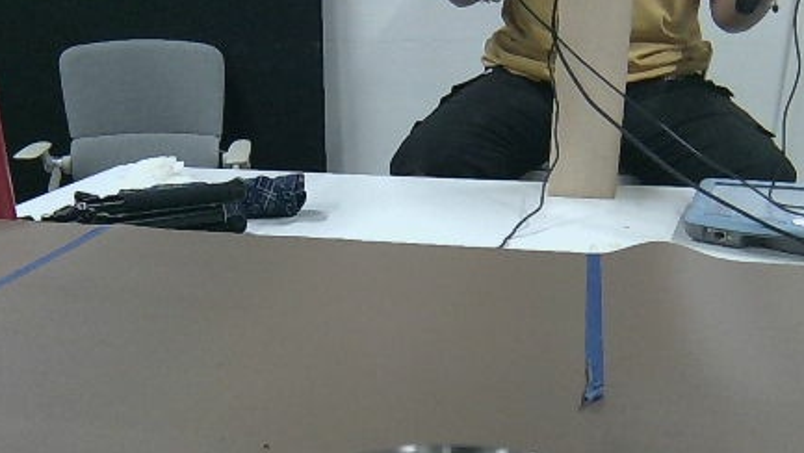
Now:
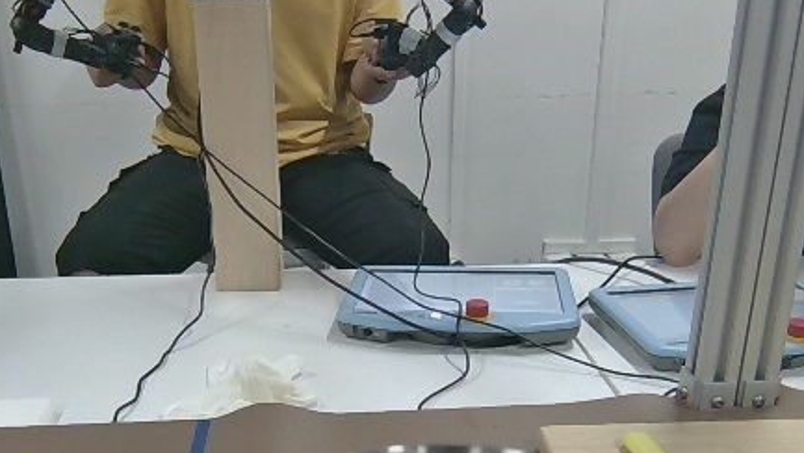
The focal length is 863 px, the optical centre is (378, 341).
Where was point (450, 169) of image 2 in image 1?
[779, 119]
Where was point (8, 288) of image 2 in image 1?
[351, 181]
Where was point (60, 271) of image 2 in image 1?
[394, 174]
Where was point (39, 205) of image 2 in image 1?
[353, 137]
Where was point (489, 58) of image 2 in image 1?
out of view
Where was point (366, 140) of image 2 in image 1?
[703, 67]
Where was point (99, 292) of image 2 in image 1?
[435, 188]
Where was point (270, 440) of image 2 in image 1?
[668, 274]
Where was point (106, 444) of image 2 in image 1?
[502, 262]
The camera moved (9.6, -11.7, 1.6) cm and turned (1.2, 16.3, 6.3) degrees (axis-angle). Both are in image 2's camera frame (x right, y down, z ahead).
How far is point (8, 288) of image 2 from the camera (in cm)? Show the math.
Match in image 1: (351, 181)
Lens distortion: small
Corrected for the turn = (351, 181) rotated by (-1.2, -16.3, -6.3) degrees = (79, 210)
Parallax in y = 210 − 288 = -78 px
Pixels from centre = 210 − 341 = -131 px
Depth = (focal length × move down − pixels from centre × move ahead) ÷ parallax = (863 × (-11.7) − (-131) × 1.6) ÷ (-78) = (-10097.1 − (-209.6)) ÷ (-78) = -9887.5 ÷ (-78) = 126.8 cm
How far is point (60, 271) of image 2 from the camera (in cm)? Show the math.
Match in image 1: (394, 174)
Lens distortion: small
Corrected for the turn = (394, 174) rotated by (-1.2, -16.3, -6.3) degrees = (125, 200)
Parallax in y = 200 − 271 = -71 px
Pixels from centre = 200 − 341 = -141 px
Depth = (focal length × move down − pixels from centre × move ahead) ÷ parallax = (863 × (-11.7) − (-141) × 1.6) ÷ (-71) = (-10097.1 − (-225.6)) ÷ (-71) = -9871.5 ÷ (-71) = 139.0 cm
